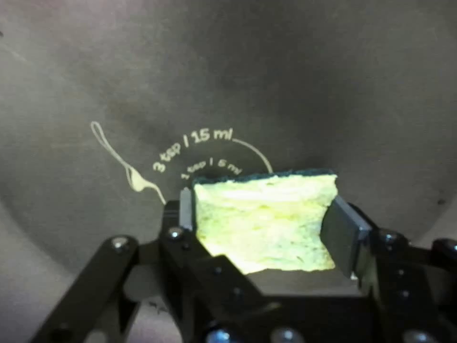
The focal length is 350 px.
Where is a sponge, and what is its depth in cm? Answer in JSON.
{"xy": [259, 211], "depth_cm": 15.6}
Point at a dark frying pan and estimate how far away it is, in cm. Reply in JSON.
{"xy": [67, 103], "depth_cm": 15.1}
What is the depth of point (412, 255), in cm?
11.5
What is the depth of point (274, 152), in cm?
15.9
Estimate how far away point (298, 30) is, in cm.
12.7
